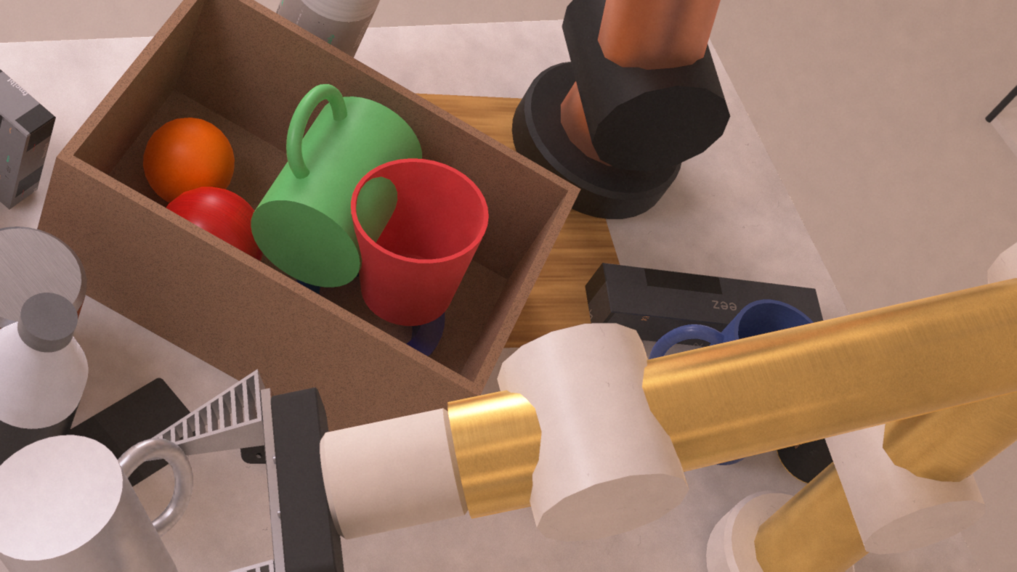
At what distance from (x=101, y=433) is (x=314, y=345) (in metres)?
0.148

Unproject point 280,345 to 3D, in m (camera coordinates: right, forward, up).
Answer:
(-0.148, 1.086, -0.039)

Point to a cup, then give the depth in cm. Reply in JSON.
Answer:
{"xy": [420, 231], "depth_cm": 115.7}

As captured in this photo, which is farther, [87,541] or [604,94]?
[604,94]

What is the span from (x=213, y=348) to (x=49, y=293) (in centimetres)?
21.8

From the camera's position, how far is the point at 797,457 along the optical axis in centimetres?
124.7

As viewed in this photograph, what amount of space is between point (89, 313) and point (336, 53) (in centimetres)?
24.5

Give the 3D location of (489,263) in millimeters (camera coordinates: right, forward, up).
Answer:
(-14, 1255, 17)

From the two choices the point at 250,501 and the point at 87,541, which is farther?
the point at 250,501

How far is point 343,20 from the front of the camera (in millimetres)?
1175

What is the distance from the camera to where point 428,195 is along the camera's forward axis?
3.726 ft

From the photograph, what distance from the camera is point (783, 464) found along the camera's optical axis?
126.2 cm

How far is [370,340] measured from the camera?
104.7 centimetres

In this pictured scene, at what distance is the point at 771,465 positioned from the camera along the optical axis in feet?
4.146

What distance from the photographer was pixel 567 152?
1311 millimetres

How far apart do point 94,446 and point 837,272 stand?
1.818 m

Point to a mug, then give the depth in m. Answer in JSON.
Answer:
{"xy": [326, 185], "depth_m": 1.086}

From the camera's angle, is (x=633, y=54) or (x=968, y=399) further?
(x=633, y=54)

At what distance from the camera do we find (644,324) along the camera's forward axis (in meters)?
1.261
